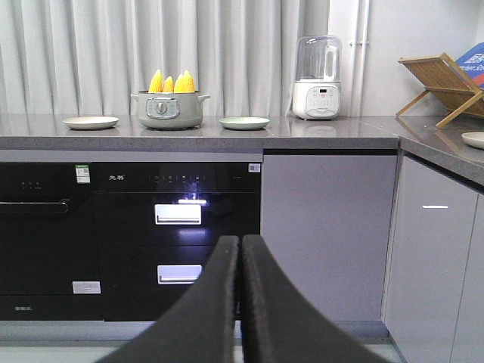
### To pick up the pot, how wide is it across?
0.12 m

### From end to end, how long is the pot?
0.24 m

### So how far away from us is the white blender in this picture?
1.62 m

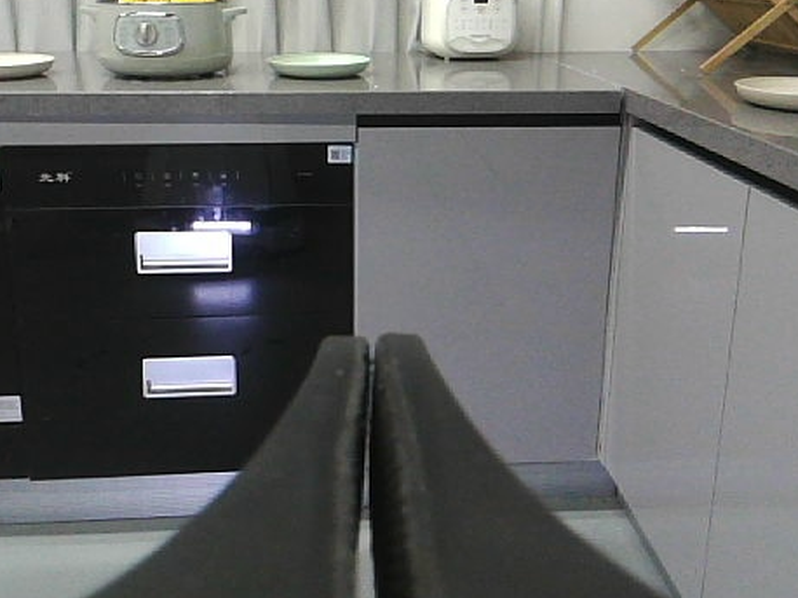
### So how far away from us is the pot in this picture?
1.48 m

